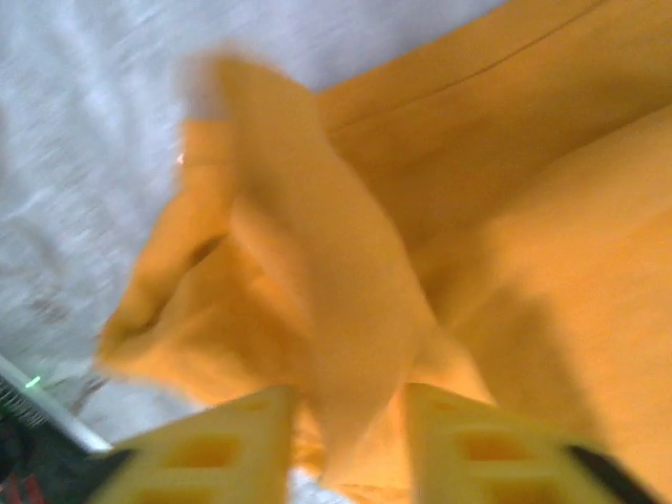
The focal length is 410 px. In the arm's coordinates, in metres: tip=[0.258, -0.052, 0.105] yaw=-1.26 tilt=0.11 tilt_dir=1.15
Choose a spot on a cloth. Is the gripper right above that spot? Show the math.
Cloth: pixel (507, 142)
Going straight down, the gripper lands at: (354, 336)
Error right in the picture ≈ 0.053 m
Error up in the picture ≈ 0.048 m
Picture right, in the arm's axes = (cos(yaw), sin(yaw)) = (cos(-1.26), sin(-1.26)) = (0.306, -0.952)
Picture up, in the arm's axes = (-sin(yaw), cos(yaw)) = (0.952, 0.306)
Move = error right · picture right + error up · picture up = 0.053 · (0.306, -0.952) + 0.048 · (0.952, 0.306) = (0.062, -0.036) m
Target = tip + move = (0.258, -0.052) + (0.062, -0.036) = (0.320, -0.088) m
Length of the move = √(0.062² + (-0.036)²) = 0.072 m
Lined up (within 0.02 m)? 0.072 ≥ 0.02, so no
